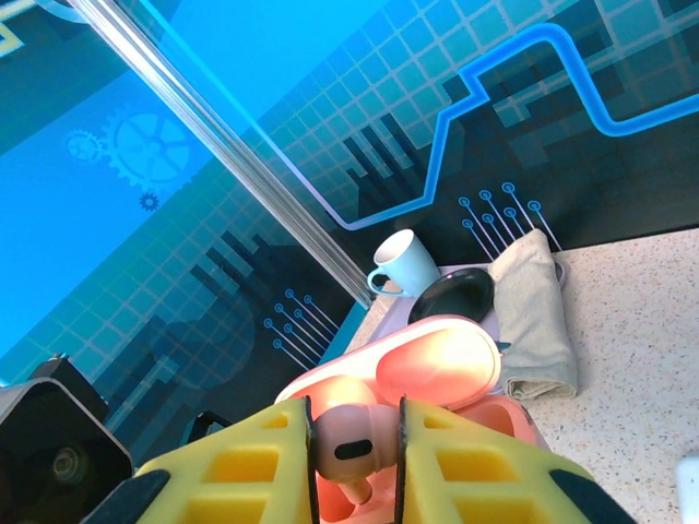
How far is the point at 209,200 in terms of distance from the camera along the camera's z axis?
76.9 centimetres

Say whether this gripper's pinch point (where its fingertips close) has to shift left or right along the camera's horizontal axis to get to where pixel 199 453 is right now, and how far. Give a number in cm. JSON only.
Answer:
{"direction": "left", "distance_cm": 2.6}

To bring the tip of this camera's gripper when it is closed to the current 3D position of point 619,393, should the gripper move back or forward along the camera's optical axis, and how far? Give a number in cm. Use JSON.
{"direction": "forward", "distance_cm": 31.9}

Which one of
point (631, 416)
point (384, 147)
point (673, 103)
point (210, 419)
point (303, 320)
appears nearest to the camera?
point (210, 419)

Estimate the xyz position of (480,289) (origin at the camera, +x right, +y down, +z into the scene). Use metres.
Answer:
(0.194, 0.035, 0.643)

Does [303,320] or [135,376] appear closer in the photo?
[135,376]

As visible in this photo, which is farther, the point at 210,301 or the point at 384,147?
the point at 210,301

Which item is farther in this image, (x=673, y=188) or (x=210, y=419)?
(x=673, y=188)

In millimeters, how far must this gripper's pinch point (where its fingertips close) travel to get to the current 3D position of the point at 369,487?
18

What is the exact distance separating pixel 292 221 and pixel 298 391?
2.469 ft

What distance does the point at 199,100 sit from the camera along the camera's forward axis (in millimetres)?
754

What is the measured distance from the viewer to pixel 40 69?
0.636m

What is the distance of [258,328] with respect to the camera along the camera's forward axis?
0.792 meters

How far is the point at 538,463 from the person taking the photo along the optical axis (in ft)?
0.209

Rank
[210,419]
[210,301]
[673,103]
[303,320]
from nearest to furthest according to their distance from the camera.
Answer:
[210,419]
[673,103]
[210,301]
[303,320]

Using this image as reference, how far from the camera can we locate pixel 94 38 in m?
0.687

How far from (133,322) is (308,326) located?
0.322 metres

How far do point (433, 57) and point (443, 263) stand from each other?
363 millimetres

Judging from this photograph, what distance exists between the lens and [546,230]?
601mm

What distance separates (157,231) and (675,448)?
720mm

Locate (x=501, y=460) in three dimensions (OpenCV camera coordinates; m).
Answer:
(0.024, 0.031, 0.067)

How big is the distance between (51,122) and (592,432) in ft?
2.658

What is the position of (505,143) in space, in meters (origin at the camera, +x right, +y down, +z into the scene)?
(0.194, -0.155, 0.537)

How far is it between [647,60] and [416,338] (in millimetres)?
455

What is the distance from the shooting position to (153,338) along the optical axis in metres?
0.679

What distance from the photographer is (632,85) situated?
422mm

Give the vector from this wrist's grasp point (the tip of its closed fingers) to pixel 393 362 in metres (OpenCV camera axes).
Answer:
(0.009, -0.011, 0.010)
